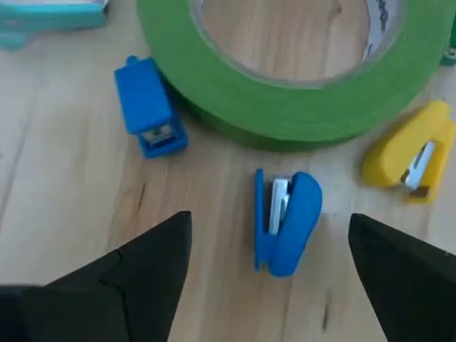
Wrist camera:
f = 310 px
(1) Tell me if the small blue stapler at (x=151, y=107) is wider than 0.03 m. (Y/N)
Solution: N
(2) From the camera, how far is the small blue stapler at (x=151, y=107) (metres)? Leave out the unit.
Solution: 0.107
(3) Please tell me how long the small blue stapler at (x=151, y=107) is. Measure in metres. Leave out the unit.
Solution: 0.039
